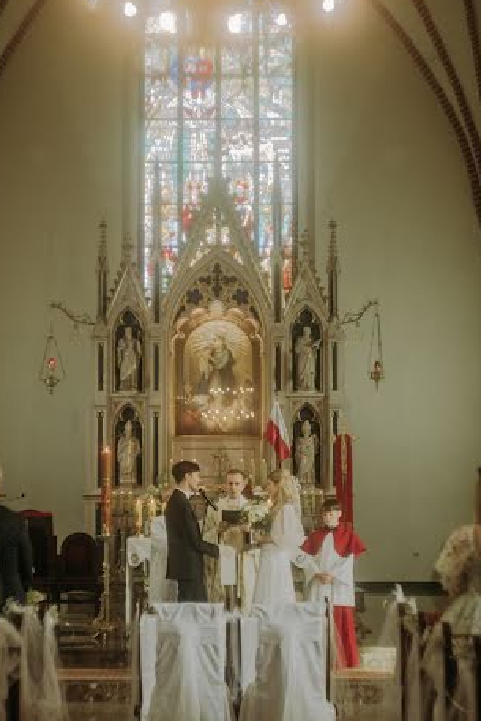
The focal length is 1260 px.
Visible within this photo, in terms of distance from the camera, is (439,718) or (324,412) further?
(324,412)

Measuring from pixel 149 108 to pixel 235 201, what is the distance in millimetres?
2326

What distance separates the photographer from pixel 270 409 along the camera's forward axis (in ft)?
57.4

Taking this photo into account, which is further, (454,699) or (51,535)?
(51,535)

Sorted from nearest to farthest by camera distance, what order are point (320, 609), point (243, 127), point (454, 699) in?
1. point (454, 699)
2. point (320, 609)
3. point (243, 127)

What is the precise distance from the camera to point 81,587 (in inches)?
669

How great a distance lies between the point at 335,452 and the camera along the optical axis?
639 inches

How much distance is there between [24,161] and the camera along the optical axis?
19641mm

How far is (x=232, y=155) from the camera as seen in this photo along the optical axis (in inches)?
790

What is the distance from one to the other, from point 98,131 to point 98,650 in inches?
361

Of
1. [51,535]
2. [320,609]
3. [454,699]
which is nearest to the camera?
[454,699]

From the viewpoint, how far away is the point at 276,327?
17378mm

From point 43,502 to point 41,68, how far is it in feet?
22.1

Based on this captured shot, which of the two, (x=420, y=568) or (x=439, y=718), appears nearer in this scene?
(x=439, y=718)

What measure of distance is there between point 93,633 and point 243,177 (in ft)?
27.0

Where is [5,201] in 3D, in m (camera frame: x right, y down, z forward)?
(-3.64, -2.47, 19.57)

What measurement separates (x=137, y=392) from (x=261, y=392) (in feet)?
5.63

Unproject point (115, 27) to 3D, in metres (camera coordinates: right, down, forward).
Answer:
(-1.96, -5.24, 20.00)

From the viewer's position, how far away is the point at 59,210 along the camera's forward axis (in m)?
19.5

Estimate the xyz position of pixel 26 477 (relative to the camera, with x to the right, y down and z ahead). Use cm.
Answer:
(-324, 176, 1895)

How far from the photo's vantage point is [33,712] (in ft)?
24.0

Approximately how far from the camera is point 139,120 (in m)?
19.9

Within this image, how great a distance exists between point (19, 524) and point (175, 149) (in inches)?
540
